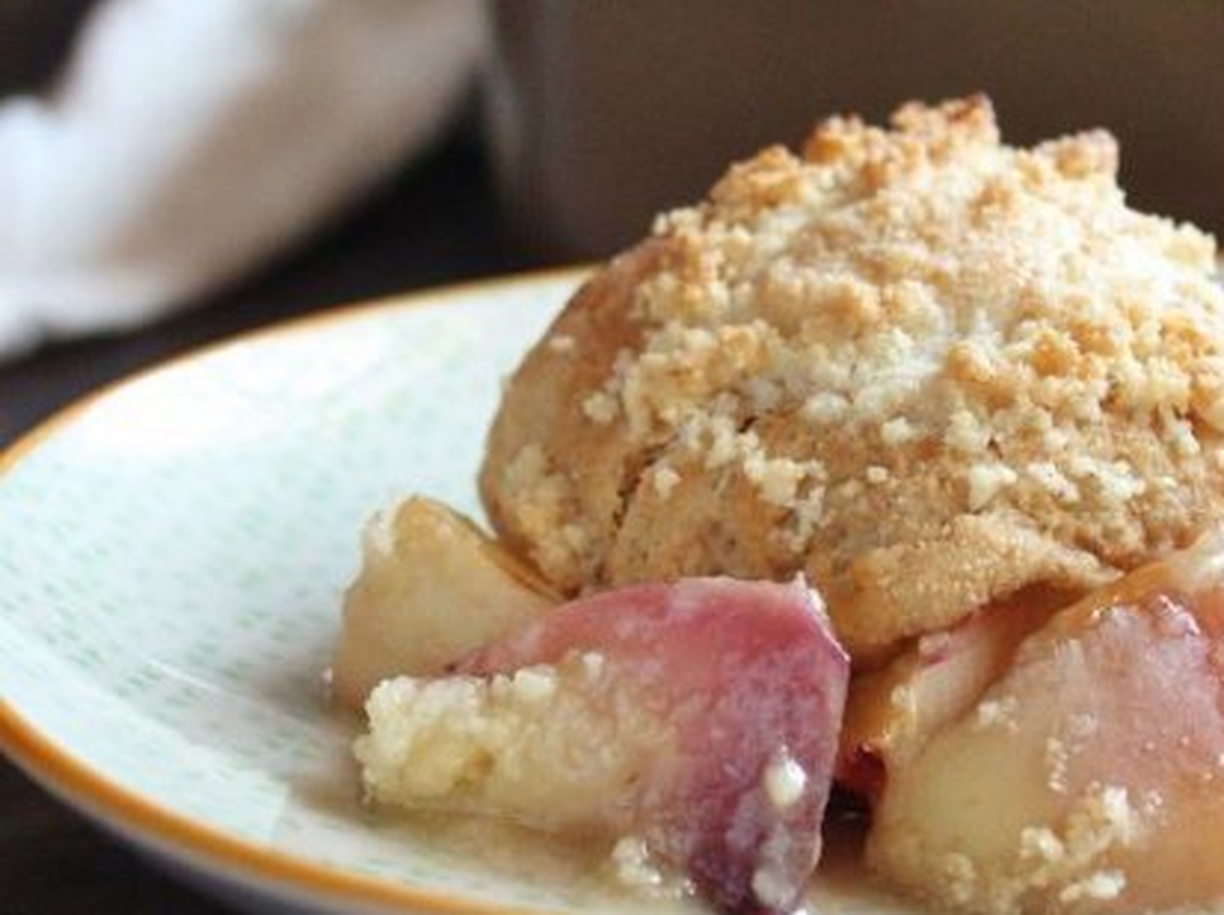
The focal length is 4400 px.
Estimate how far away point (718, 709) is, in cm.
35.5
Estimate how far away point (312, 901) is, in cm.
31.9
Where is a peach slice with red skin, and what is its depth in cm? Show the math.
Location: (644, 732)
Edges: (371, 721), (834, 738)
Span in the image = sqrt((834 - 371)**2 + (738 - 721)**2) = 463 px
Real span ~ 3.8 cm
Depth = focal length * real span / span in the image = 4400 * 3.8 / 463 = 36.1 cm
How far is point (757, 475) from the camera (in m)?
0.376
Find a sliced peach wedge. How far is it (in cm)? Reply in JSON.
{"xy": [1145, 750], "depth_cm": 35.5}
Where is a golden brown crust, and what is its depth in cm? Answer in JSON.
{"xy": [887, 383], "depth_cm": 38.1}
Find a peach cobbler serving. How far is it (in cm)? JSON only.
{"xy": [896, 552], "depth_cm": 36.8}
